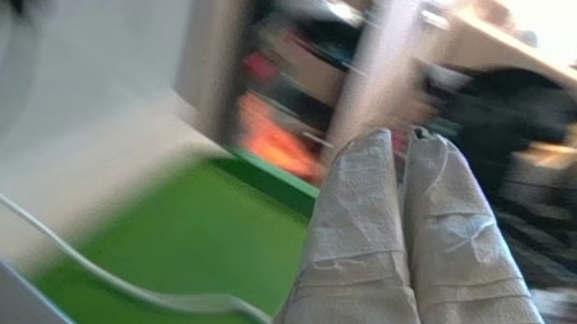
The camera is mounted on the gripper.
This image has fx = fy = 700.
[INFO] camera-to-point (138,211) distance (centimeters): 94.3
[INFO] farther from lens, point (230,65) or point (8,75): point (230,65)
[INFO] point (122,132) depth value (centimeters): 97.0
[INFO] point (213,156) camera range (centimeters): 105.5
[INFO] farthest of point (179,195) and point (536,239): point (536,239)
